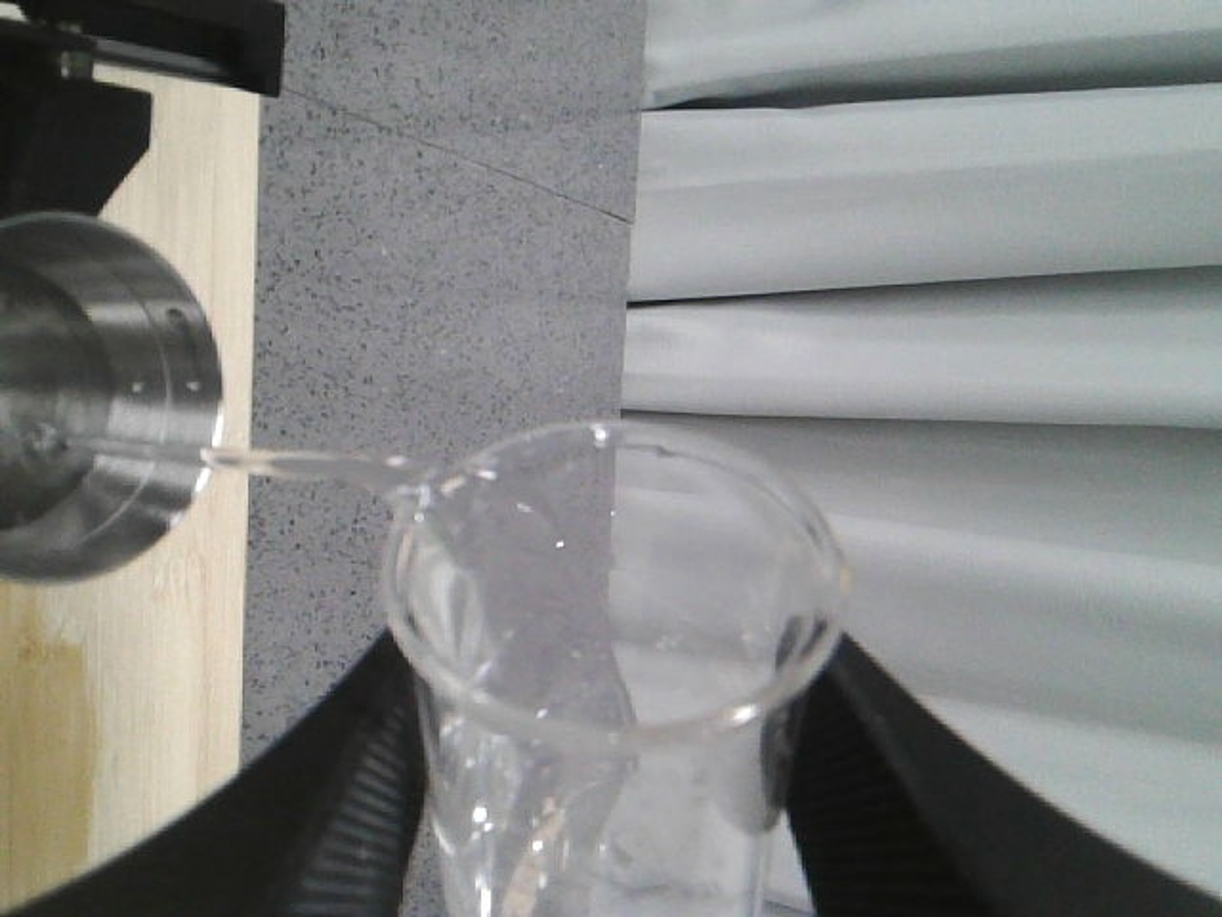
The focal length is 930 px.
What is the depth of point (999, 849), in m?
0.070
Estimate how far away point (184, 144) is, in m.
0.280
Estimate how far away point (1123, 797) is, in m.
0.506
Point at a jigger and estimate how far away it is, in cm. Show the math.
Position in the image: (107, 348)
Edges: (110, 226), (110, 568)
Apparent size = 568 - 226 = 342 px
Actual size ≈ 4.6 cm
Distance = focal length × actual size / apparent size = 930 × 4.6 / 342 = 12.5 cm
